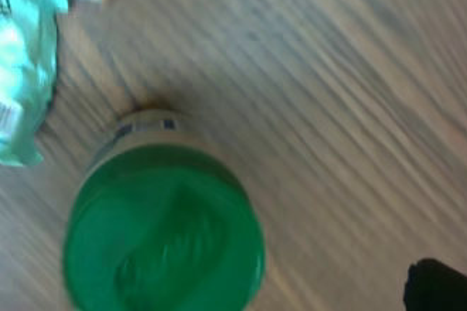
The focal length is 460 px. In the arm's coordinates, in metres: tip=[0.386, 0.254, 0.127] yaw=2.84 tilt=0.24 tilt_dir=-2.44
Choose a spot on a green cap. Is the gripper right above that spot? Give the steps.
Green cap: at (166, 246)
Spot straight below the gripper: (168, 192)
Gap right in the image ≈ -0.001 m
Gap up in the image ≈ -0.017 m
Image right, in the arm's axes = (cos(yaw), sin(yaw)) = (cos(2.84), sin(2.84)) = (-0.955, 0.297)
Image up, in the arm's axes = (-sin(yaw), cos(yaw)) = (-0.297, -0.955)
Move = gap right × image right + gap up × image up = -0.001 × (-0.955, 0.297) + (-0.017) × (-0.297, -0.955) = (0.006, 0.016) m
Target = tip + move = (0.386, 0.254) + (0.006, 0.016) = (0.392, 0.270) m
Distance to move = √(0.006² + 0.016²) = 0.017 m
Lined up (within 0.02 m)? 0.017 < 0.02, so yes
